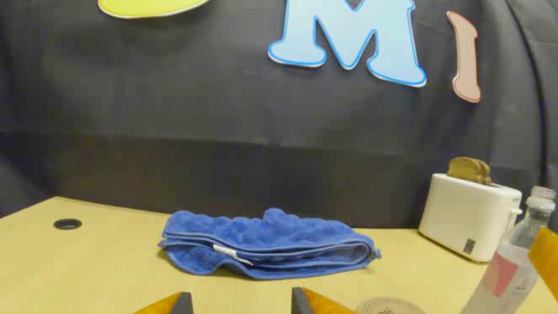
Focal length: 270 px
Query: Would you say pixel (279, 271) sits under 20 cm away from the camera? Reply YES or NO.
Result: NO
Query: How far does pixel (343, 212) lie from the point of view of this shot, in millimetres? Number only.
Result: 572
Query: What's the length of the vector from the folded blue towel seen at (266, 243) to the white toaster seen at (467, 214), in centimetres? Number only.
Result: 41.2
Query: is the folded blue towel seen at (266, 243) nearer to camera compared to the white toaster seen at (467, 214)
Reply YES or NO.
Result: YES
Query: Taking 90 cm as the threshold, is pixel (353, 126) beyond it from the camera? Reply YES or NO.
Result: NO
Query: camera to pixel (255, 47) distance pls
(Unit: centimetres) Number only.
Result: 51.5
